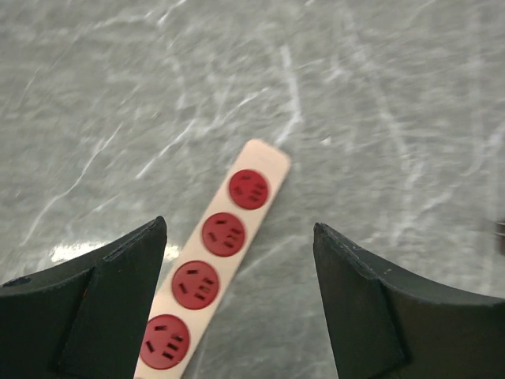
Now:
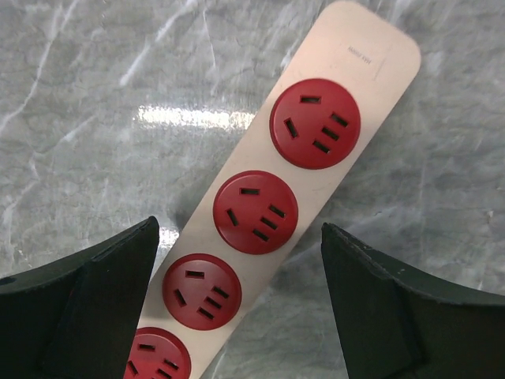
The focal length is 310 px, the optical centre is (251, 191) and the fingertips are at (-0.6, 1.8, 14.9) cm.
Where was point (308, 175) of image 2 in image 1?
[249, 212]
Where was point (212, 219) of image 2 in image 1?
[201, 238]
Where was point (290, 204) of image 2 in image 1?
[242, 227]
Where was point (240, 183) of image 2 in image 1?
[215, 218]
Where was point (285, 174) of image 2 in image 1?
[237, 212]
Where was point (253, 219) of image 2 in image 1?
[223, 237]
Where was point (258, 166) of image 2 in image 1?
[223, 210]
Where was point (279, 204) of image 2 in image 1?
[236, 227]
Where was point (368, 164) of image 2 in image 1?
[277, 214]
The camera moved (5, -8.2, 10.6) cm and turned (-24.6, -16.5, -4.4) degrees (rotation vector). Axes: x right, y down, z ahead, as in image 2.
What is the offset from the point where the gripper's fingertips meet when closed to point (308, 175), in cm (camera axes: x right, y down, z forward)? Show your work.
Match in image 1: (249, 212)
Lens distortion: small
Without the rotation = (249, 212) rotated by (24.6, 16.5, 4.4) degrees = (349, 74)
Shift in y = 74 - 175 = -101 px
Pixels from centre = 74 - 191 = -117 px
Depth = (focal length * move down - pixels from centre * move ahead) / shift = (310 * (-8.2) - (-117) * 10.6) / (-101) = (-2542 - (-1240.2)) / (-101) = -1301.8 / (-101) = 12.9 cm
Right of the camera = (x - centre x) * depth / focal length = (308 - 251) * 12.9 / 310 = 2.4 cm
Down from the camera = (y - centre y) * depth / focal length = (175 - 191) * 12.9 / 310 = -0.7 cm
From the fingertips = (right, down, depth) - fingertips = (2.4, -0.7, 12.9) - (-0.6, 1.8, 14.9) = (3.0, -2.5, -2.0) cm
Would closing now pinch that exact spot? no
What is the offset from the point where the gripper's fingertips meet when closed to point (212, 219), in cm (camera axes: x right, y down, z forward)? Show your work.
Match in image 1: (201, 238)
Lens distortion: small
Without the rotation = (201, 238) rotated by (24.6, 16.5, 4.4) degrees = (294, 101)
Shift in y = 101 - 219 = -118 px
Pixels from centre = 101 - 191 = -90 px
Depth = (focal length * move down - pixels from centre * move ahead) / shift = (310 * (-8.2) - (-90) * 10.6) / (-118) = (-2542 - (-954)) / (-118) = -1588 / (-118) = 13.5 cm
Right of the camera = (x - centre x) * depth / focal length = (212 - 251) * 13.5 / 310 = -1.7 cm
Down from the camera = (y - centre y) * depth / focal length = (219 - 191) * 13.5 / 310 = 1.2 cm
From the fingertips = (right, down, depth) - fingertips = (-1.7, 1.2, 13.5) - (-0.6, 1.8, 14.9) = (-1.1, -0.6, -1.4) cm
Would closing now pinch that exact spot? maybe
